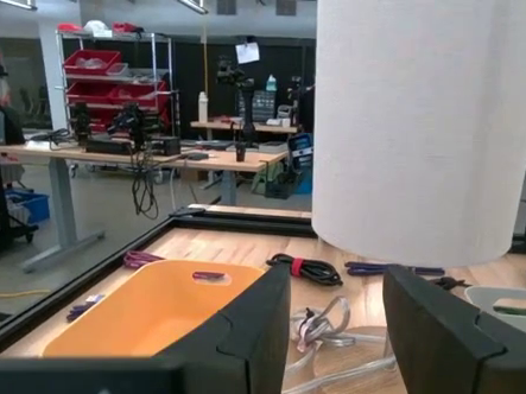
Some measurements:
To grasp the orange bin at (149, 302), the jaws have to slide left.
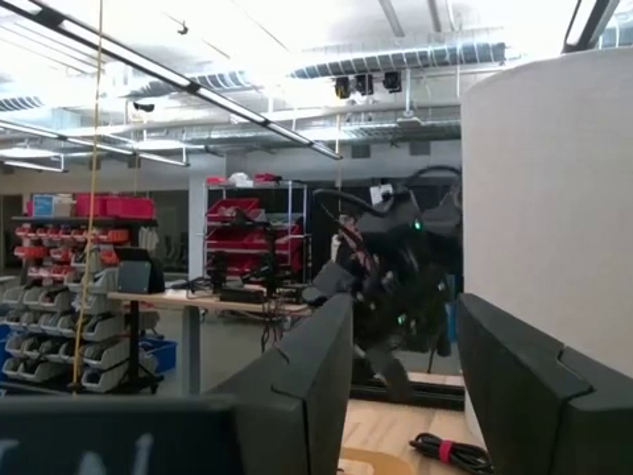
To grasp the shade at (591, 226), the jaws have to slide right.
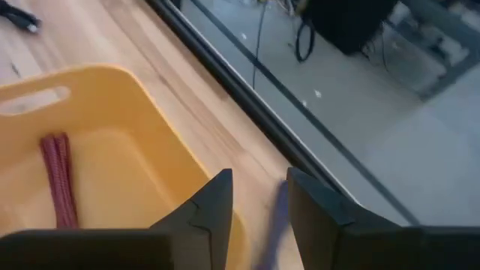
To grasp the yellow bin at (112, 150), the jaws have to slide left.
